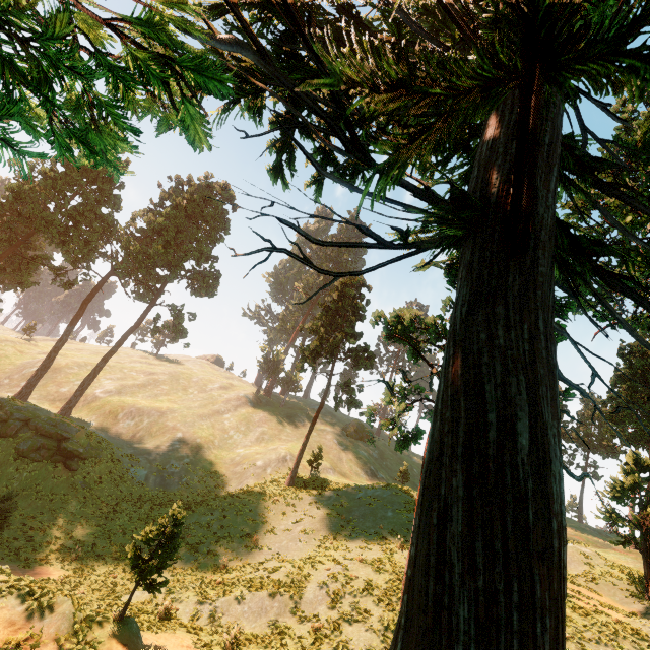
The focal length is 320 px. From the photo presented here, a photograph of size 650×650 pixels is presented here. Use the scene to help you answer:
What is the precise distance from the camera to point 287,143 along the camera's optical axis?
12.7m

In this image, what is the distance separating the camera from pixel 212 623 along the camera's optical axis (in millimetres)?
14523

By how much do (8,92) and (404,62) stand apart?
284cm

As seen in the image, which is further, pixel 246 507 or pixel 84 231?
pixel 84 231

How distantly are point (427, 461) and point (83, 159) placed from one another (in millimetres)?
4133

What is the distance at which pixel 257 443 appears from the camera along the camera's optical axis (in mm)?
42781

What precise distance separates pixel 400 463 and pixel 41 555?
47.2m

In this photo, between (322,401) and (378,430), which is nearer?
(322,401)

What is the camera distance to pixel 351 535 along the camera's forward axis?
2419 centimetres

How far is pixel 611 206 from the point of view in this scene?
1819 centimetres

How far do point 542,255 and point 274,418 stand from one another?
50223mm

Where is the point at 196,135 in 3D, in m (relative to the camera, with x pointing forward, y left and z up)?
(1.85, 0.73, 1.08)

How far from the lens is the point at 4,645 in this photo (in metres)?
8.48

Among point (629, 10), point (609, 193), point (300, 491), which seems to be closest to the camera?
point (629, 10)

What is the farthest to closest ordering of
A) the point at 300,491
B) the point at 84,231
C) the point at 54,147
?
the point at 84,231, the point at 300,491, the point at 54,147

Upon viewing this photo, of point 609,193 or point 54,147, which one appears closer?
point 54,147

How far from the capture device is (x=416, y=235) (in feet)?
39.9

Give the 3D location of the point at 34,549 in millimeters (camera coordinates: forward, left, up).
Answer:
(20656, 18494, -14298)

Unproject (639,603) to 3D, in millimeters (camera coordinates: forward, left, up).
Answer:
(19547, -18905, -16768)

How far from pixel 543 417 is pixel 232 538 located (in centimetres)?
2646

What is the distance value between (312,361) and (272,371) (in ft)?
89.5

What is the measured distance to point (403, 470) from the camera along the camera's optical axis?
43000mm

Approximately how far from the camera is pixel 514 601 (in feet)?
8.90
